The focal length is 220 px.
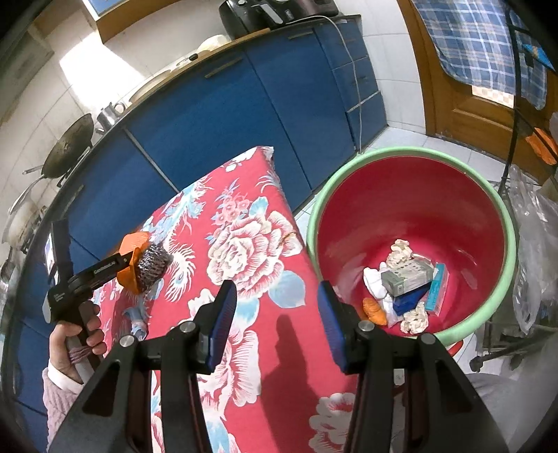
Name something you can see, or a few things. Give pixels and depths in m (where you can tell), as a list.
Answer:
- wooden door [464,91]
- red basin [412,195]: 0.286 m
- orange glove [133,244]: 0.279 m
- steel wool scrubber [153,266]: 0.265 m
- wire rack [518,87]

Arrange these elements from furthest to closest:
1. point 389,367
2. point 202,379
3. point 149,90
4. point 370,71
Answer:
point 370,71 > point 149,90 > point 202,379 > point 389,367

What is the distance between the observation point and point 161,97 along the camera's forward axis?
0.48m

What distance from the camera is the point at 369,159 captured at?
0.26 m

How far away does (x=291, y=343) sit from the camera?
151 mm

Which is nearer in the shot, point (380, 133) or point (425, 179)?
point (425, 179)

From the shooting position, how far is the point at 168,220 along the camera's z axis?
0.38m

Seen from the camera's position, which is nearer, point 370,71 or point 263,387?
point 263,387

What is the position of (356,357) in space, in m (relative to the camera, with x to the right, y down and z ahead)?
(0.028, 0.046, 0.064)

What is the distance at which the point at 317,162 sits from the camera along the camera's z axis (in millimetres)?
962

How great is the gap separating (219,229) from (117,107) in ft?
3.10

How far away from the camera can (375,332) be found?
71 millimetres

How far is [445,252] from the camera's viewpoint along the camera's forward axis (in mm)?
324

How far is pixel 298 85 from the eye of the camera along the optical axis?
2.367ft

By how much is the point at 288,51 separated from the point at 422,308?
923mm

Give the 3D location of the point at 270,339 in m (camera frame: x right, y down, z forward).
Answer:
(-0.006, 0.089, 0.159)

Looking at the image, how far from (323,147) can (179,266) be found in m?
0.88

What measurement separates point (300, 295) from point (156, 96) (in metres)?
0.66
